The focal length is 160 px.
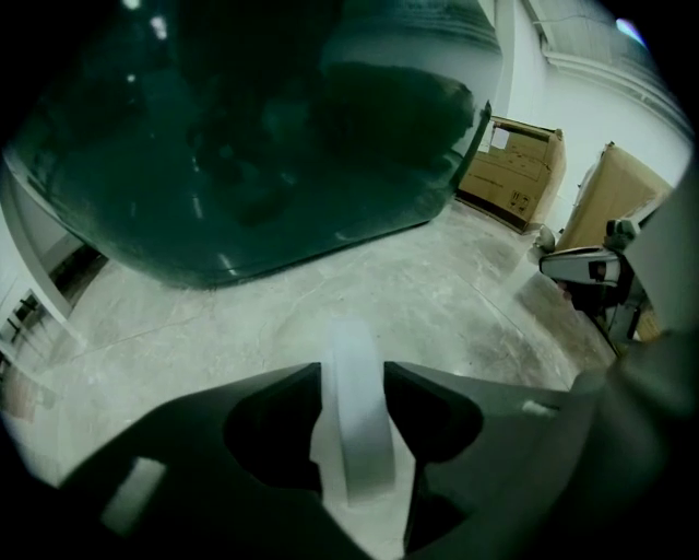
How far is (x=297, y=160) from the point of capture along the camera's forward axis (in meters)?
0.13

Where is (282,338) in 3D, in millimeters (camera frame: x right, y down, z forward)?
(-76, 63, 169)

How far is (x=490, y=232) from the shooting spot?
0.50m

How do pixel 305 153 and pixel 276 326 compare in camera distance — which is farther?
pixel 276 326

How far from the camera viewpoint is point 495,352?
6.50 inches

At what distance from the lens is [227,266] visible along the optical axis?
0.584 feet

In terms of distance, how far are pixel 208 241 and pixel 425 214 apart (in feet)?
1.44

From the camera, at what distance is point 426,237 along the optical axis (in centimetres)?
38.4

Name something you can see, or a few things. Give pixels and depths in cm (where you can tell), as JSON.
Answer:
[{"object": "bathtub", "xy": [251, 143], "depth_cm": 10.0}, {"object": "flat white handle", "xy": [352, 410]}]

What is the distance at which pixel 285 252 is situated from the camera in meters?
0.22

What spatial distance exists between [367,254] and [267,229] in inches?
7.23

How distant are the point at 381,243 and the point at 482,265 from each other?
23.7 cm

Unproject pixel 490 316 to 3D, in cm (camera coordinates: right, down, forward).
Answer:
(21.7, 5.5, 20.9)

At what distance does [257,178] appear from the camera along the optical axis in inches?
4.99

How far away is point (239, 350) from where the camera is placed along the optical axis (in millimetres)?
151

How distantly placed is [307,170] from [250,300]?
176 millimetres

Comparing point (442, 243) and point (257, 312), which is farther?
point (442, 243)

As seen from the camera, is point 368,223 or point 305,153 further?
point 368,223
